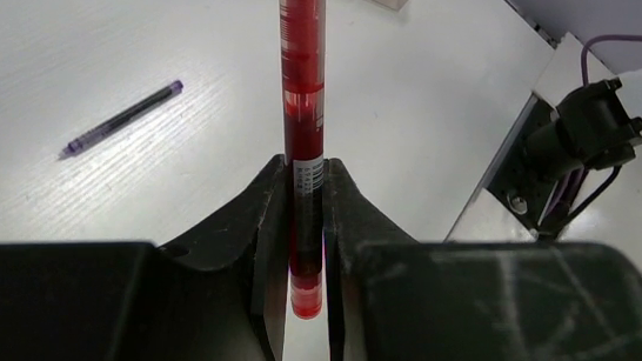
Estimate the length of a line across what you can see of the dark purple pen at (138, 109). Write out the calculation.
Actual size ≈ 11.7 cm
Opposite edges: (60, 156), (181, 84)
Apparent size = √((181 − 60)² + (156 − 84)²) = 141 px
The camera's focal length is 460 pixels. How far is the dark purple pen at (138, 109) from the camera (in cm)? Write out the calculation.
Depth = focal length × actual size / apparent size = 460 × 11.7 / 141 = 38.2 cm
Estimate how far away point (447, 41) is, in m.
0.627
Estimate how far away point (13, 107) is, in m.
0.361
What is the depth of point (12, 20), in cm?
39.2
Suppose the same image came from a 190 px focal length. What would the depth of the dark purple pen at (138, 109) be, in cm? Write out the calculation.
Depth = focal length × actual size / apparent size = 190 × 11.7 / 141 = 15.8 cm
